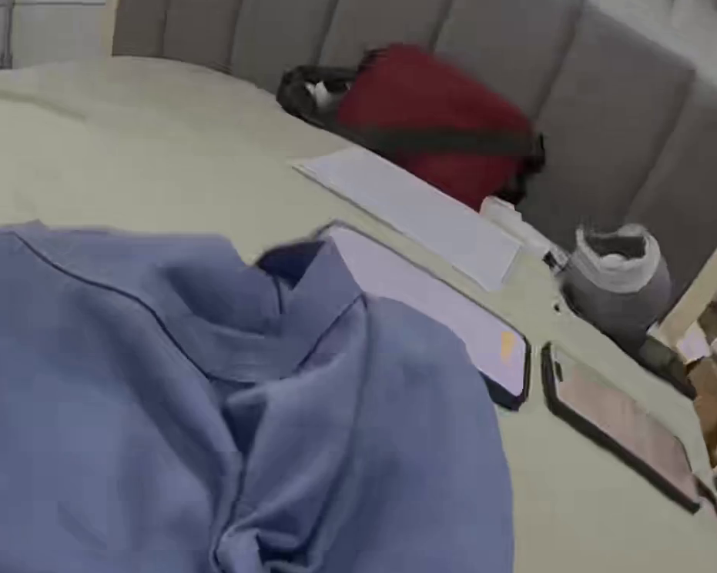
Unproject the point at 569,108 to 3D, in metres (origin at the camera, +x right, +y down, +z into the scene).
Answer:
(0.291, -0.252, 0.543)

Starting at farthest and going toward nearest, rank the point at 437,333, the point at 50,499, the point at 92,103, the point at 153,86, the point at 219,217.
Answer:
the point at 153,86 > the point at 92,103 > the point at 219,217 > the point at 437,333 > the point at 50,499

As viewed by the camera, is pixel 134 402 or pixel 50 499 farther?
pixel 134 402

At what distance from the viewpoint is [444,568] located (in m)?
0.102

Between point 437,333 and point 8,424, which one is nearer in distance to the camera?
point 8,424

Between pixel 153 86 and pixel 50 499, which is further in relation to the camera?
pixel 153 86

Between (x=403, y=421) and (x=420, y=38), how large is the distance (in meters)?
0.606

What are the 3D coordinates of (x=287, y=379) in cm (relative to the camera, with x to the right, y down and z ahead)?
(-2.1, 2.7, 12.7)

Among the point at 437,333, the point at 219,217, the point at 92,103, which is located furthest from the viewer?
the point at 92,103

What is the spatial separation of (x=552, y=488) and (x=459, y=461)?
0.108 m

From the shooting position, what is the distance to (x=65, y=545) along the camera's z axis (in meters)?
0.079

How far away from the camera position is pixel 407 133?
511 mm

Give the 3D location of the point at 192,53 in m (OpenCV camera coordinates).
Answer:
(-0.267, -0.444, 0.708)

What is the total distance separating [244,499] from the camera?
0.105 meters

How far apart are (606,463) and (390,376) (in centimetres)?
19.2

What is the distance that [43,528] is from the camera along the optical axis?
8.0 cm

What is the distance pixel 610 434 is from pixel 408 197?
0.917ft

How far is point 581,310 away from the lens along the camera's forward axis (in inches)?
16.45

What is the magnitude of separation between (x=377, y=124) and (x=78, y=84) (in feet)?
1.282

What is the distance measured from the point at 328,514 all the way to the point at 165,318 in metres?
0.081

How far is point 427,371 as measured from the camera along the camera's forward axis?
0.141m

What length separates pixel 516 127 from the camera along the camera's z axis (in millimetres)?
485

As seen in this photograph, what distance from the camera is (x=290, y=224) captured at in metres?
0.292
